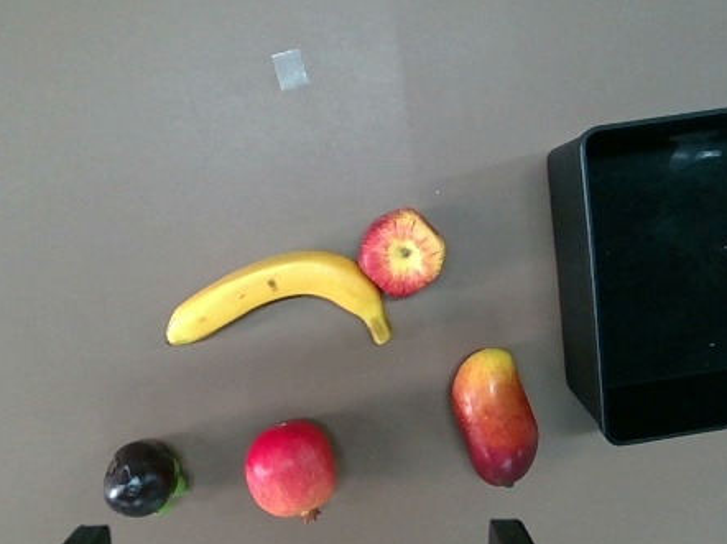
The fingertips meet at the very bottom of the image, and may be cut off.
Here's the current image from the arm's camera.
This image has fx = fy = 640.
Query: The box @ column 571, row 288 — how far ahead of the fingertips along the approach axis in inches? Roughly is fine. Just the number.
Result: 14
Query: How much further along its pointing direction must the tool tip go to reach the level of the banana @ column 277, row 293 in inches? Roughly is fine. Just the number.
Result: 14
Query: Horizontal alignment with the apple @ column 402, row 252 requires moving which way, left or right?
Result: right
